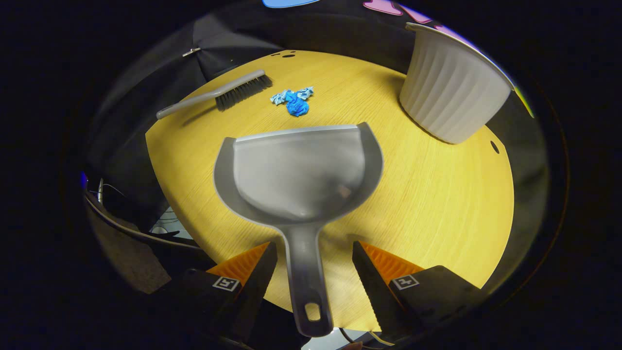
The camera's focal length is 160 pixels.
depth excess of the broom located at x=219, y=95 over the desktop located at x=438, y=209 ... 7.3 centimetres
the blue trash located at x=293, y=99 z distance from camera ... 27.1 centimetres
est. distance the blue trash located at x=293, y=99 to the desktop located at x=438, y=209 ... 35.8 centimetres
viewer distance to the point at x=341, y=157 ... 24.0 centimetres
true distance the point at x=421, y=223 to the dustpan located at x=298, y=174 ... 21.7 centimetres
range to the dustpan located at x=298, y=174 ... 23.3 centimetres
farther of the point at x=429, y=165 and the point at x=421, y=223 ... the point at x=429, y=165
